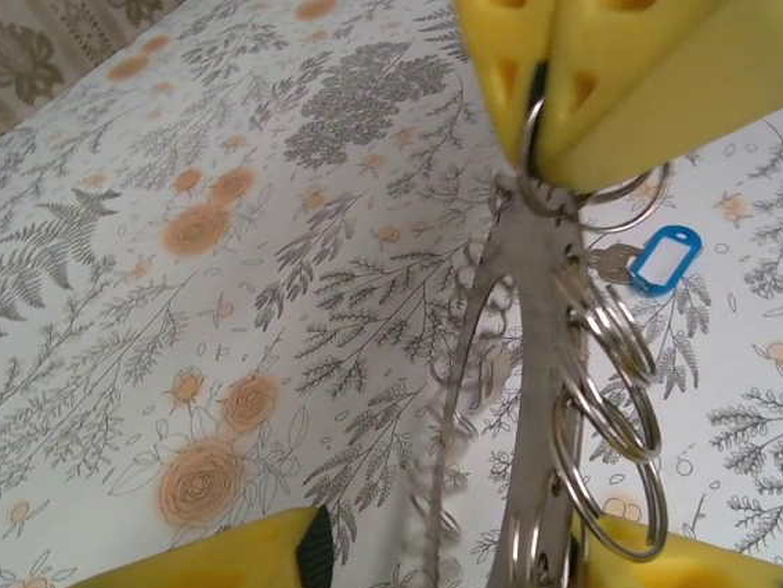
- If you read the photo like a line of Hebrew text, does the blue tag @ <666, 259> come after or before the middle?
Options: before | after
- before
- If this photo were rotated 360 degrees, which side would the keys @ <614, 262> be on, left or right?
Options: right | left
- right
